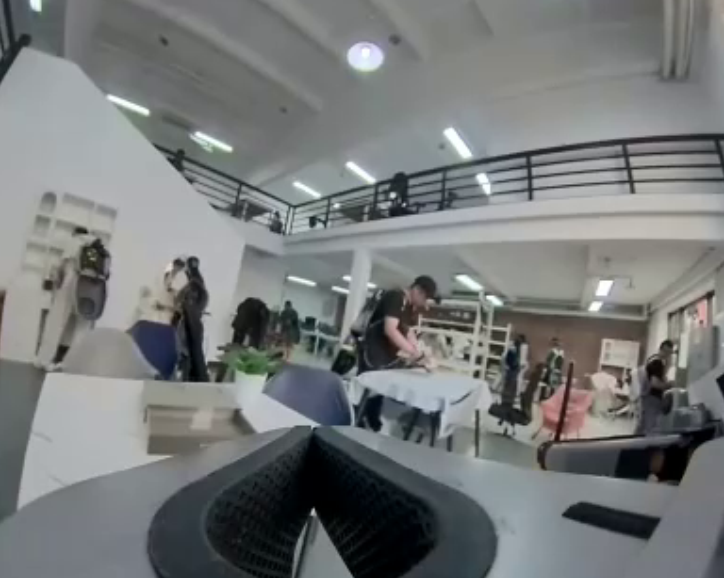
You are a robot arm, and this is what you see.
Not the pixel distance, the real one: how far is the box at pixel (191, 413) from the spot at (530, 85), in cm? approx. 589 cm
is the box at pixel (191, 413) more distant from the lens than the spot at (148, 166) no
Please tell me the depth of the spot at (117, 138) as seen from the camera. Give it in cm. approx. 244 cm
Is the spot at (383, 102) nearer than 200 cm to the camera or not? no
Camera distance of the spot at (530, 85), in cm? approx. 391 cm
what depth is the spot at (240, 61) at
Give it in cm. approx. 428 cm
